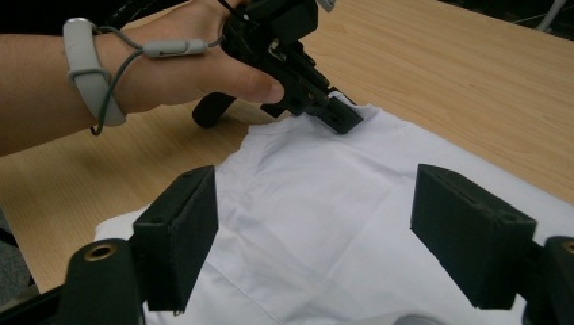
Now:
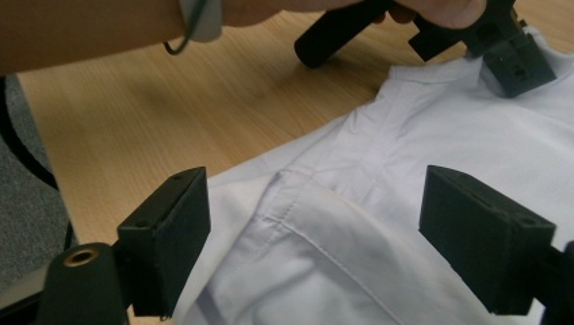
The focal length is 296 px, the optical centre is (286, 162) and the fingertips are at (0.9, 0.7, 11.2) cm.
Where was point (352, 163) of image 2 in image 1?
[224, 193]
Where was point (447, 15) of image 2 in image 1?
[260, 99]
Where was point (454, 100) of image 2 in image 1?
[300, 141]
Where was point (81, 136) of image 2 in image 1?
[31, 198]
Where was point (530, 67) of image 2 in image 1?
[340, 115]
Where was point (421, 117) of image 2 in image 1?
[275, 156]
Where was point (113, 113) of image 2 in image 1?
[56, 178]
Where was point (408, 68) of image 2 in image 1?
[258, 126]
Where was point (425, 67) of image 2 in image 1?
[269, 124]
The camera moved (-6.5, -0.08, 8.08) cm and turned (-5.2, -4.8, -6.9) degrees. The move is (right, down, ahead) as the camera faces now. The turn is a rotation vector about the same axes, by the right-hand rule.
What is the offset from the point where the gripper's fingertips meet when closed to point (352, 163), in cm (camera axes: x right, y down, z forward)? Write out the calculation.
Match in image 1: (224, 193)
Lens distortion: small
Corrected for the turn = (224, 193) rotated by (5.2, 4.8, 6.9) degrees = (248, 160)
Disparity in x = 248 - 352 = -104 px
Pixels from centre = 248 - 286 = -38 px
Depth = (focal length × move right - pixels from centre × move ahead) / disparity = (296 × (-6.5) - (-38) × 8.08) / (-104) = (-1924 - (-307.04)) / (-104) = -1616.96 / (-104) = 15.5 cm
Right of the camera = (x - centre x) × depth / focal length = (352 - 286) × 15.5 / 296 = 3.5 cm
Down from the camera = (y - centre y) × depth / focal length = (163 - 162) × 15.5 / 296 = 0.1 cm
Offset = (right, down, depth) - fingertips = (3.5, 0.1, 15.5) - (0.9, 0.7, 11.2) = (2.6, -0.6, 4.3) cm
Between the fingers? no
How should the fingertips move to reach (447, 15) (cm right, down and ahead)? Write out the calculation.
Match in image 1: (260, 99)
Lens distortion: small
Corrected for the turn = (260, 99) rotated by (5.2, 4.8, 6.9) degrees = (294, 69)
Disparity in x = 294 - 447 = -153 px
Pixels from centre = 294 - 286 = 8 px
Depth = (focal length × move right - pixels from centre × move ahead) / disparity = (296 × (-6.5) - 8 × 8.08) / (-153) = (-1924 - 64.64) / (-153) = -1988.64 / (-153) = 13.0 cm
Right of the camera = (x - centre x) × depth / focal length = (447 - 286) × 13.0 / 296 = 7.1 cm
Down from the camera = (y - centre y) × depth / focal length = (15 - 162) × 13.0 / 296 = -6.5 cm
Offset = (right, down, depth) - fingertips = (7.1, -6.5, 13.0) - (0.9, 0.7, 11.2) = (6.2, -7.2, 1.8) cm
Between the fingers? no
